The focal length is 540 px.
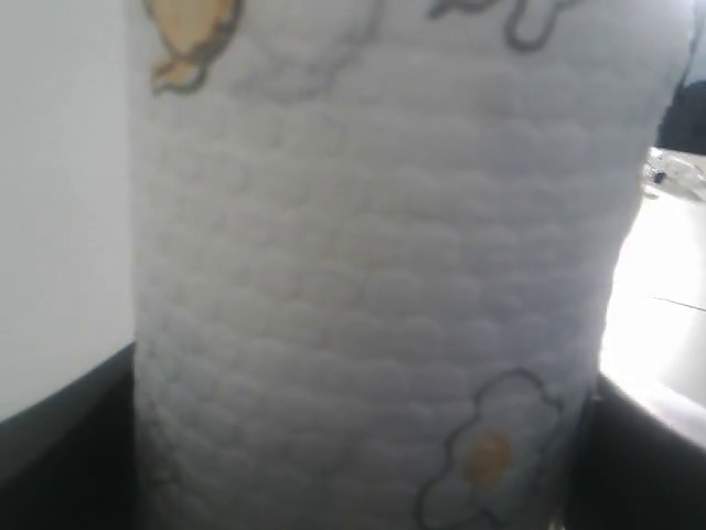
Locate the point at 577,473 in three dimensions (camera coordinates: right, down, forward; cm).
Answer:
(3.3, 3.4, 8.0)

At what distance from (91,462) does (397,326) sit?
46 millimetres

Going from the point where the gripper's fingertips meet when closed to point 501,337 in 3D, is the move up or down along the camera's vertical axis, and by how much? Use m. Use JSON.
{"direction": "up", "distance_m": 0.021}

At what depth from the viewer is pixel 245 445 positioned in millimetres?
66

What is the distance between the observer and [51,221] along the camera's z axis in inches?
11.86

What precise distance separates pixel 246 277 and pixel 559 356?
0.040 meters

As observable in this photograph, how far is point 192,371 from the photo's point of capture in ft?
0.222

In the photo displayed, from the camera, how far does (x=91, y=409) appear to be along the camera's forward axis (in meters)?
0.072

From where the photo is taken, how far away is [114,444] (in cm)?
7.8

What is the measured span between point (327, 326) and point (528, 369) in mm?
26

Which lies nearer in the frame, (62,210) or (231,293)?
(231,293)

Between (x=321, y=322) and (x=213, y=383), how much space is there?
1.7 cm

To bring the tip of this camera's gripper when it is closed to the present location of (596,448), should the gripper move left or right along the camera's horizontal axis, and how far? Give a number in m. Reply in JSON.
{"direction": "right", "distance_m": 0.033}

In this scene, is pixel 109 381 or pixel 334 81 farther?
pixel 109 381

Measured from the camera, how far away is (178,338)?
6.8 cm

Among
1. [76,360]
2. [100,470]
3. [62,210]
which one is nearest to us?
[100,470]

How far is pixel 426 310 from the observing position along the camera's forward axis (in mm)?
60

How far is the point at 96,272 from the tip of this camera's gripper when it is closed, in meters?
0.276

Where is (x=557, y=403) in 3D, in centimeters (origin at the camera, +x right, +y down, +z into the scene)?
(2.7, 2.1, 7.1)

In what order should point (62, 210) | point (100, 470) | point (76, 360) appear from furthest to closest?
point (76, 360) → point (62, 210) → point (100, 470)

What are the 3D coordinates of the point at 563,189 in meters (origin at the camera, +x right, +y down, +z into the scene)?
(0.023, -0.006, 0.060)

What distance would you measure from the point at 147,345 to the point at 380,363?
33 millimetres

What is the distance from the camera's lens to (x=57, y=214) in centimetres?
30.4

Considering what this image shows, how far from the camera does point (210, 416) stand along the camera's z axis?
0.222 feet

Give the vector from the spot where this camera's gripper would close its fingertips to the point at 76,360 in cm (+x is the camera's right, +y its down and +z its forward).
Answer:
(-18.0, 4.6, 23.6)

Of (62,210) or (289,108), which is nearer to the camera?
(289,108)
